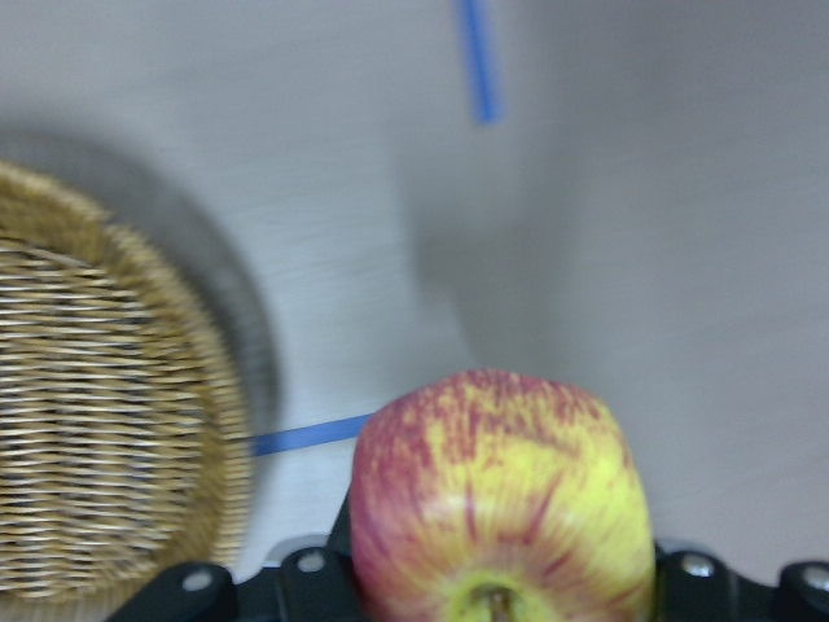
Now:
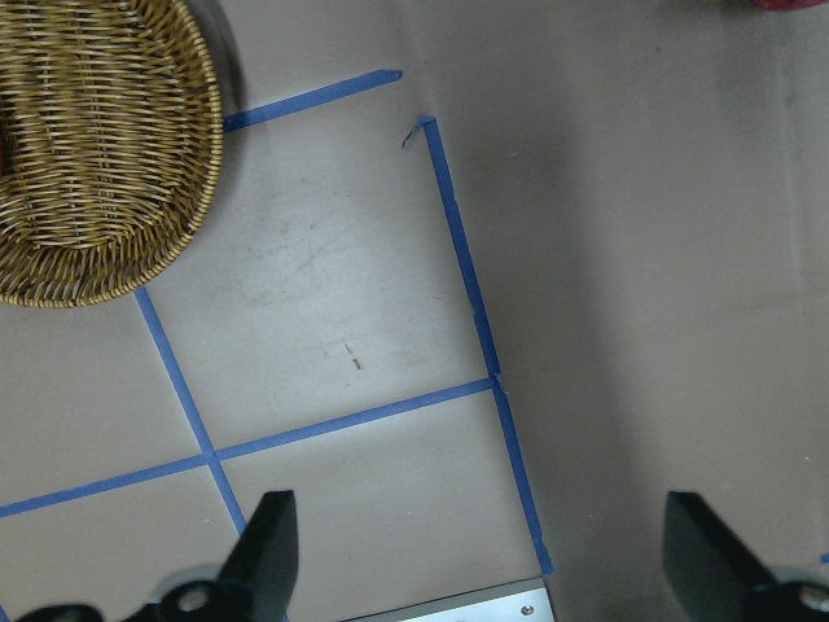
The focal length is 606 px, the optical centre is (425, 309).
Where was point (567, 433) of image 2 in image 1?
out of view
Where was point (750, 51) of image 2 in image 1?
out of view
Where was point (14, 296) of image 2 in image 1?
out of view
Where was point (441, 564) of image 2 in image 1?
out of view
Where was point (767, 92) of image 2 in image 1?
out of view
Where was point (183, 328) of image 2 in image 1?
out of view
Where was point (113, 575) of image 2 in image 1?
out of view
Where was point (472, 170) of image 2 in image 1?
hidden
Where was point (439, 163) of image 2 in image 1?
hidden
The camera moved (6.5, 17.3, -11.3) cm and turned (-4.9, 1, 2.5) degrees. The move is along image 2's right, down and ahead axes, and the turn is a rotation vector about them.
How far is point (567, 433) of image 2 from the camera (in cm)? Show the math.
In image 1: out of view, so can't triangulate
Depth by eye ≈ 49.7 cm
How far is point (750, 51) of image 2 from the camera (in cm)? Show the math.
In image 1: out of view, so can't triangulate
Depth by eye ≈ 40.8 cm
